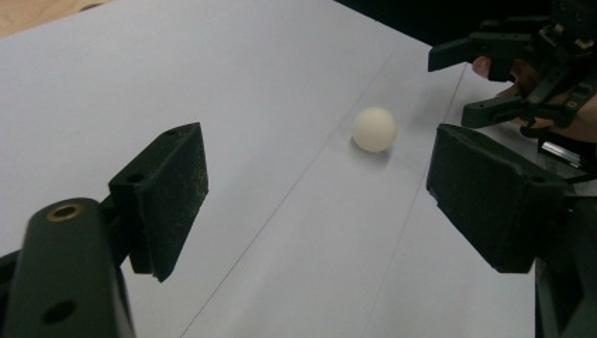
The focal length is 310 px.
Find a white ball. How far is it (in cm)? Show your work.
Position in the image: (373, 124)
Edges: (375, 107), (375, 151)
Apparent size = 151 − 107 = 44 px
True size ≈ 3.8 cm
Depth = focal length × true size ÷ apparent size = 310 × 3.8 ÷ 44 = 26.8 cm
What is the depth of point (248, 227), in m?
0.217
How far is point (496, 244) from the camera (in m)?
0.081
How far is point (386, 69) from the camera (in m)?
0.386
